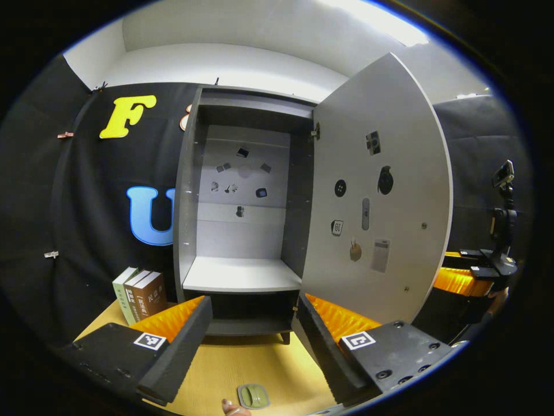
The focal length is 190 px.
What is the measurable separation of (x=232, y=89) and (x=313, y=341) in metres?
0.651

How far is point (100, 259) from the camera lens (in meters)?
0.560

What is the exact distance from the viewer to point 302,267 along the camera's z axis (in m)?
0.543

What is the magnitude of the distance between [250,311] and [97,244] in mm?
809

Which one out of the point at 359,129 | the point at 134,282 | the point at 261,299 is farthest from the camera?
the point at 261,299

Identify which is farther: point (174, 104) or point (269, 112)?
point (174, 104)

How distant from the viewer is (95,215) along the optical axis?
1.859 feet

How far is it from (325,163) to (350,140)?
0.110 meters

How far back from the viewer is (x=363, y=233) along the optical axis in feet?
0.982

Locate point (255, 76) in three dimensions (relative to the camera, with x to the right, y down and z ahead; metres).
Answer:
(-0.108, -1.056, 0.987)

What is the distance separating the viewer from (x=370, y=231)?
0.935 ft

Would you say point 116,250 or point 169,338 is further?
point 116,250

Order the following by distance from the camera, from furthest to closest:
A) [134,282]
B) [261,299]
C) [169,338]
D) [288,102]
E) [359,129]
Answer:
1. [261,299]
2. [288,102]
3. [134,282]
4. [359,129]
5. [169,338]

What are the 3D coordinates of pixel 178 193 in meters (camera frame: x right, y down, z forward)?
(-0.232, -0.039, 0.390)

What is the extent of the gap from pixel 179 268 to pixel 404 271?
1.495 ft

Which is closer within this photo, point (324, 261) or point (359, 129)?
point (359, 129)

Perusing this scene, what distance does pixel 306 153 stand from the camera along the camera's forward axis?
0.593 metres

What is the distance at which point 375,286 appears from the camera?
243mm

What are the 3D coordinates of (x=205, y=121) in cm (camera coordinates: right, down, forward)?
(-26.7, -38.7, 60.3)

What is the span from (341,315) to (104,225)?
99.5 centimetres

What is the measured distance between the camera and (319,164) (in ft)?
1.586

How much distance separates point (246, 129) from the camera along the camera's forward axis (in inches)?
29.19

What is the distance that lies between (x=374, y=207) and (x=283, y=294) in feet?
1.708
